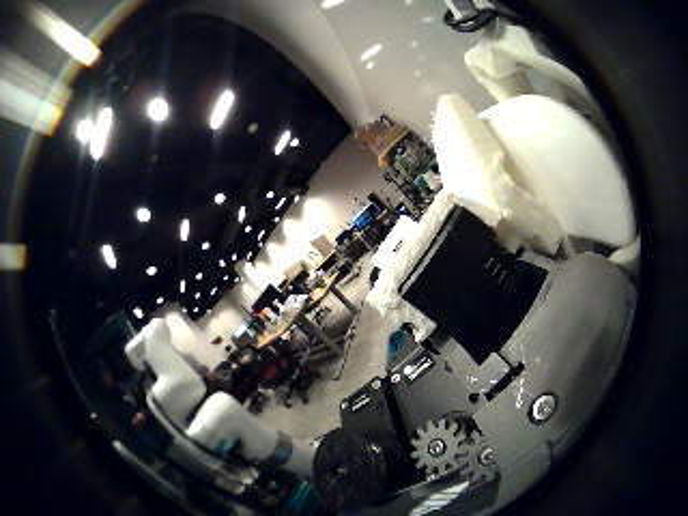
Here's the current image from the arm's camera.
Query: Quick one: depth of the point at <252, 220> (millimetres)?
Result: around 5495 mm
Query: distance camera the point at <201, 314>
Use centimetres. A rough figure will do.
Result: around 619 cm
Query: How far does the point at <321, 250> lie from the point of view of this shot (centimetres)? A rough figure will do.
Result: around 564 cm
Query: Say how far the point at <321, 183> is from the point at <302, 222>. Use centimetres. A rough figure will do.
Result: around 166 cm
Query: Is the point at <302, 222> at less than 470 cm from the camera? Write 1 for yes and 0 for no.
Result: 0
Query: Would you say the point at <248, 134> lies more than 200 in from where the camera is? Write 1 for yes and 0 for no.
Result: 0
